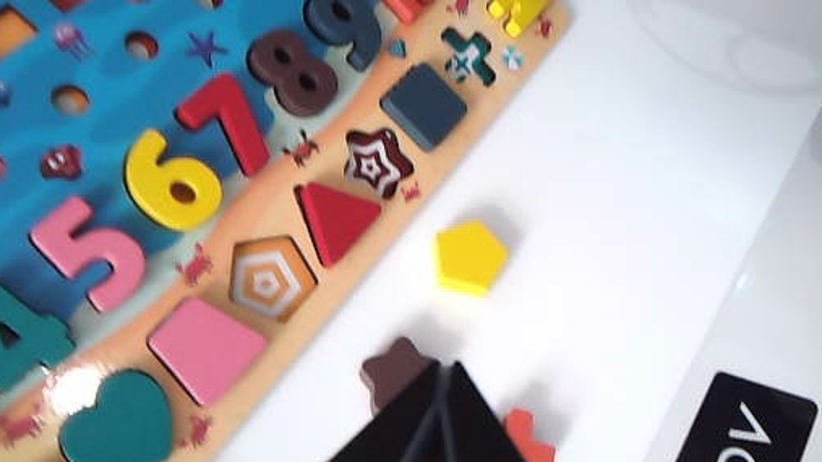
<question>depth of the star-shaped cut-out at 205,46
Use cm.</question>
<answer>It's 30.8 centimetres away.</answer>
<question>What lateral offset do the fingertips have to make up to be aligned with the puzzle board at 222,81? Use cm.</question>
<answer>I'd say 10.9 centimetres to the left.</answer>
<question>In the wrist camera image, what side-to-side and up-down translation aligns the tool tip with the star-shaped cut-out at 205,46? Use cm.</question>
<answer>Move 11.9 centimetres to the left and 2.7 centimetres up to align with the star-shaped cut-out at 205,46.</answer>
<question>Give the lateral move that would center the gripper on the pink square at 201,344. Use cm.</question>
<answer>10.5 centimetres to the left, approximately.</answer>
<question>lateral offset of the red triangle at 338,216 from the gripper fingers? Use cm.</question>
<answer>Looks like 6.4 centimetres to the left.</answer>
